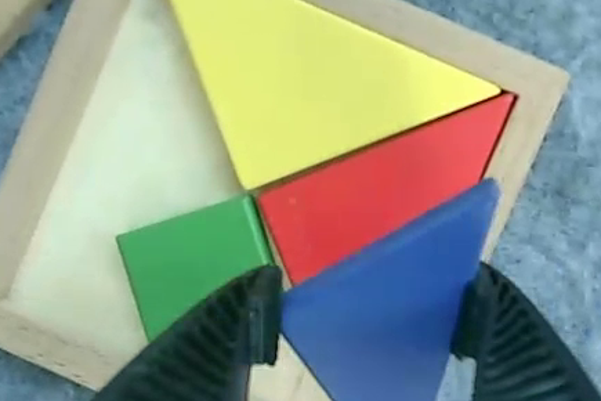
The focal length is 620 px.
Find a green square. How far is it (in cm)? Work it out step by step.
Position in the image: (180, 259)
Edge pixels: (132, 288), (267, 243)
Apparent size = sqrt((267 - 132)^2 + (288 - 243)^2) = 142 px
Real size ≈ 3.5 cm
Distance = focal length * real size / apparent size = 620 * 3.5 / 142 = 15.3 cm
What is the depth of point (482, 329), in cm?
10.5
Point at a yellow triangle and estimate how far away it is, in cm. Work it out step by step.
Position in the image: (306, 86)
Edge pixels: (248, 186), (325, 12)
Apparent size = sqrt((325 - 248)^2 + (186 - 12)^2) = 190 px
Real size ≈ 4.7 cm
Distance = focal length * real size / apparent size = 620 * 4.7 / 190 = 15.3 cm
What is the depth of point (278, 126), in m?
0.153
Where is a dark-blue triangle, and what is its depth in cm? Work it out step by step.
Position in the image: (370, 324)
Edge pixels: (296, 287), (450, 335)
Apparent size = sqrt((450 - 296)^2 + (335 - 287)^2) = 161 px
Real size ≈ 3.1 cm
Distance = focal length * real size / apparent size = 620 * 3.1 / 161 = 11.9 cm
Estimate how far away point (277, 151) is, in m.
0.153
